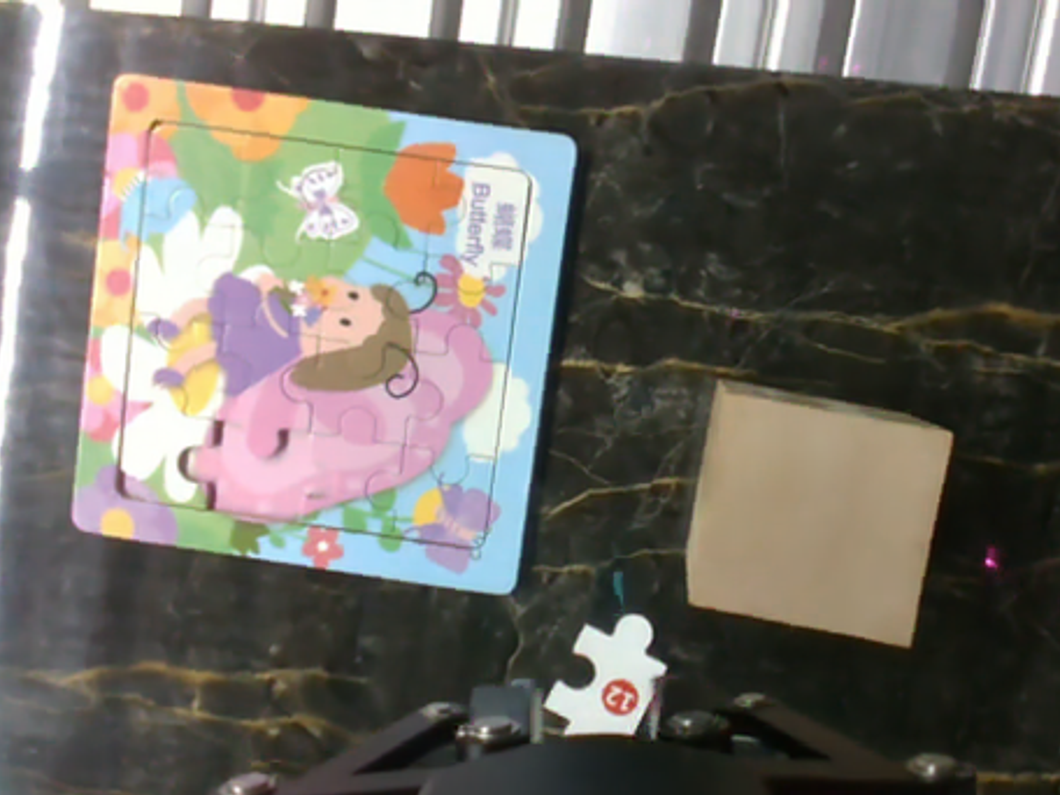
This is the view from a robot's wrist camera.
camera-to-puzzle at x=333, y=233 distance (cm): 33.3
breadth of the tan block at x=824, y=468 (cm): 6.1
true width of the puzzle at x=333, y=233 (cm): 14.8
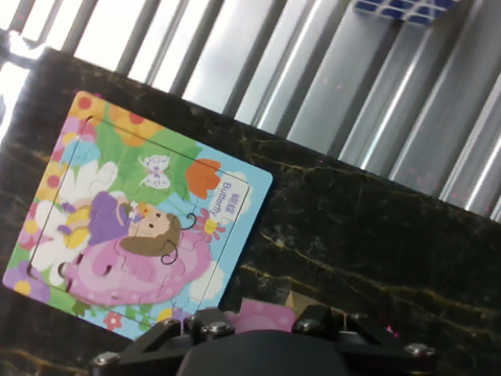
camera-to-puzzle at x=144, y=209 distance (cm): 33.4
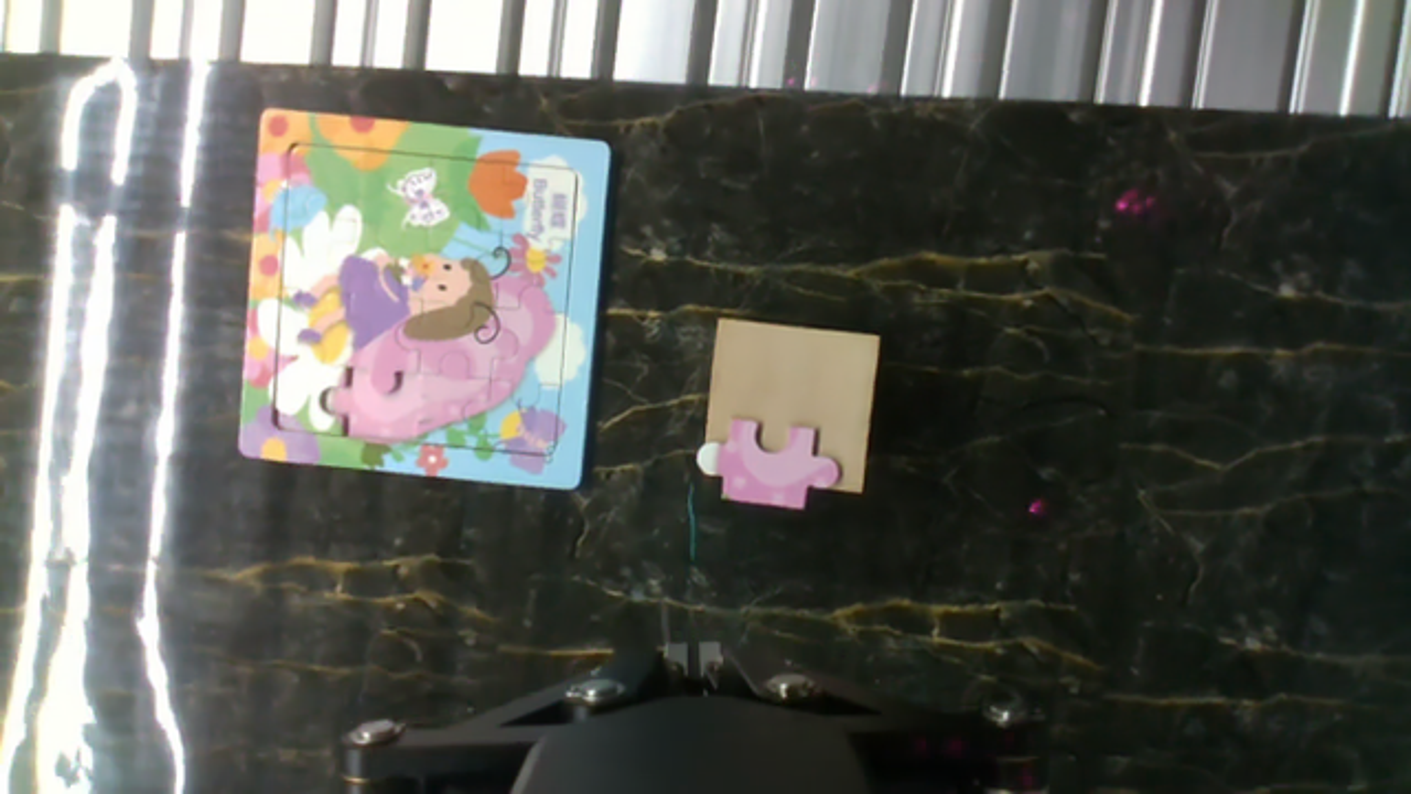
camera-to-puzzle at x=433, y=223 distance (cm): 42.0
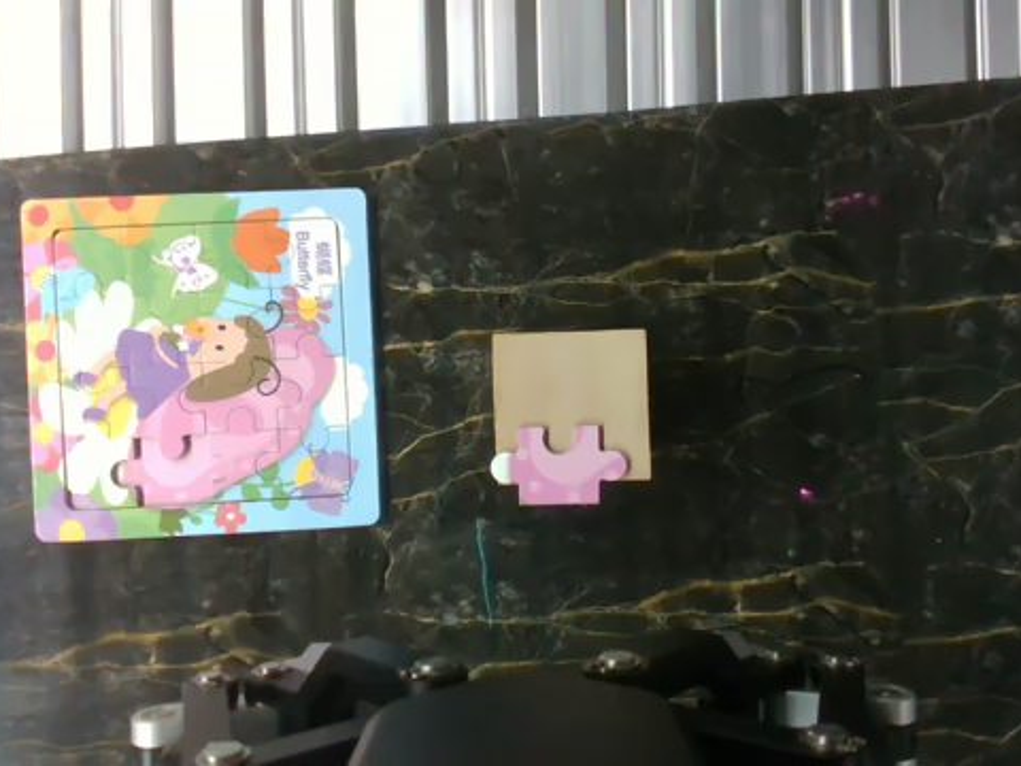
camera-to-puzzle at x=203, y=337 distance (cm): 41.8
